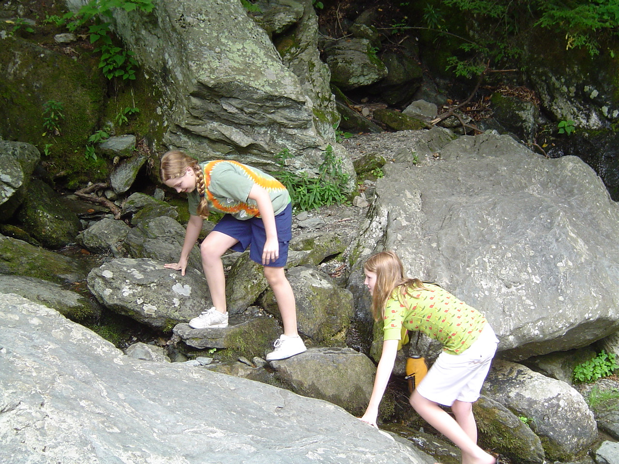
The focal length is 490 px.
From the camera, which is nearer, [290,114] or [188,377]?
[188,377]

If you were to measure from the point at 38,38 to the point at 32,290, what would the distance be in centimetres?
432

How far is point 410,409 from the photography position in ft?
12.0

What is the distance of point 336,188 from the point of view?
20.3 ft

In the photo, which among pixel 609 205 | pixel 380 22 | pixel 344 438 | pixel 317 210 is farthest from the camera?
pixel 380 22

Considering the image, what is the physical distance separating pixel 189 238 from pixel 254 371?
1.20 metres

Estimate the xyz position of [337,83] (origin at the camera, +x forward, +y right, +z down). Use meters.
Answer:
(8.99, 0.51, -2.72)

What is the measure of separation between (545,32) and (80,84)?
7.13 m

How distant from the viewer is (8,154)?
5277mm

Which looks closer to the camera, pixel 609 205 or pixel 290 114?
pixel 609 205

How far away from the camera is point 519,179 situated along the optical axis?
5223 millimetres

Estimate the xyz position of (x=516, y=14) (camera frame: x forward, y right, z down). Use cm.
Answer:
(823, 347, -364)

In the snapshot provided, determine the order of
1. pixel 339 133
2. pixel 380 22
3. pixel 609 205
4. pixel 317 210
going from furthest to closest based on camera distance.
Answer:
1. pixel 380 22
2. pixel 339 133
3. pixel 317 210
4. pixel 609 205

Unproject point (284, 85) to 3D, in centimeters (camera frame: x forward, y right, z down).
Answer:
(589, -30, -176)

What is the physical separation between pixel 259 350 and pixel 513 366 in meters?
2.04

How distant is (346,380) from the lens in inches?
137

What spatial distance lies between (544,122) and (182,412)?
25.6 feet

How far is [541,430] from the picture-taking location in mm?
3582

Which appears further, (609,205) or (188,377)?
(609,205)

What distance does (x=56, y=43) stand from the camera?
261 inches

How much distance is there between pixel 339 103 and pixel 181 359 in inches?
243

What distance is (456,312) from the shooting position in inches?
116

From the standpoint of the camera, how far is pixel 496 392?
3.79 m
